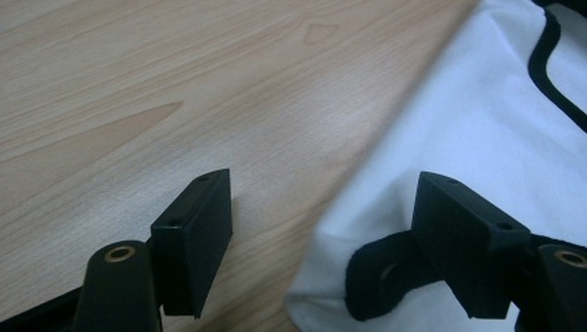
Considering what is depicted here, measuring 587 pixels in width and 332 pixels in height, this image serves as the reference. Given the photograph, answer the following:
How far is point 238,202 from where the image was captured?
0.109 meters

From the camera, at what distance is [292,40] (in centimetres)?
14.1

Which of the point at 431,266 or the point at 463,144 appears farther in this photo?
the point at 463,144

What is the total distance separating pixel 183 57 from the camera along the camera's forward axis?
0.132 meters

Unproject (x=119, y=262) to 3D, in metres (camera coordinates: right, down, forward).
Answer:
(-0.035, 0.019, 0.061)

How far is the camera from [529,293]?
0.201 feet

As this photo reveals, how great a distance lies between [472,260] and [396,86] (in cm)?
9.0

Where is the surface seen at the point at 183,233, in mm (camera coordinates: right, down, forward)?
(-23, 14, 63)

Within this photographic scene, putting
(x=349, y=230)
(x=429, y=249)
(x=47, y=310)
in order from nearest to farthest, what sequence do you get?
1. (x=47, y=310)
2. (x=429, y=249)
3. (x=349, y=230)

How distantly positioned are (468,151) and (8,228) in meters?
0.165

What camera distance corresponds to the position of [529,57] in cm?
13.8

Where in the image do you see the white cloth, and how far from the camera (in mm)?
(470,118), 120 mm

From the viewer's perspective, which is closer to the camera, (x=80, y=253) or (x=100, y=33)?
(x=80, y=253)

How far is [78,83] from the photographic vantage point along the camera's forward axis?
12.2 cm

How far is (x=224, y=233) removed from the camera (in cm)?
10.0

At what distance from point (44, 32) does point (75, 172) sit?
7.1 cm

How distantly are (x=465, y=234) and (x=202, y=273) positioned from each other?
0.205 ft

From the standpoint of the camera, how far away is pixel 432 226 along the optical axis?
0.269 ft
